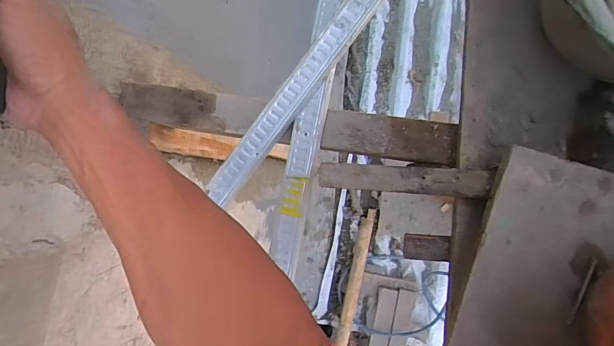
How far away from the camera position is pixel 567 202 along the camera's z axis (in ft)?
1.358

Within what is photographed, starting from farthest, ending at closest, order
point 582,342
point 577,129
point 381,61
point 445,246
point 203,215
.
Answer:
point 381,61
point 445,246
point 577,129
point 582,342
point 203,215

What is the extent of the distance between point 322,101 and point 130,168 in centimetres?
28.6

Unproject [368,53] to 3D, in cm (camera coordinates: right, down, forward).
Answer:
(32.4, -62.6, 209.9)

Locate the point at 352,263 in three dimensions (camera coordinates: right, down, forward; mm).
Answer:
(264, 521, 2310)

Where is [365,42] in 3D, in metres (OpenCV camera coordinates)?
(0.305, -0.684, 2.088)

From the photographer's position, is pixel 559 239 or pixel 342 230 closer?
pixel 559 239

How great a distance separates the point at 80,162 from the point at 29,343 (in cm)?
34.7

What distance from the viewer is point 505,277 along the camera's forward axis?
1.365 ft

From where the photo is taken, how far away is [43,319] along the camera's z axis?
0.510 meters

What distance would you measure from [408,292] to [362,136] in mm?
1975

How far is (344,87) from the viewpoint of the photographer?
2.144m

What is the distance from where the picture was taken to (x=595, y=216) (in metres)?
0.412

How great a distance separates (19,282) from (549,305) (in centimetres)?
58.7

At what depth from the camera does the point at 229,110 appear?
55.8cm

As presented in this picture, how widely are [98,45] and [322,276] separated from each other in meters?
2.007

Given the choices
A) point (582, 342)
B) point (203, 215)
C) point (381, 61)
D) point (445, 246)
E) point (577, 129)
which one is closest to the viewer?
point (203, 215)

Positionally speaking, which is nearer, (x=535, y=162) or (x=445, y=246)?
(x=535, y=162)

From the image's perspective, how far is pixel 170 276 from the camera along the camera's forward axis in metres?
0.266

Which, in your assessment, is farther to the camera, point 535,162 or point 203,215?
point 535,162

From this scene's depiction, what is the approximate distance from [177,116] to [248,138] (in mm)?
132

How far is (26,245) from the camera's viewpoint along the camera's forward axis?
18.39 inches

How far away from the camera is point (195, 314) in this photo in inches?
10.32
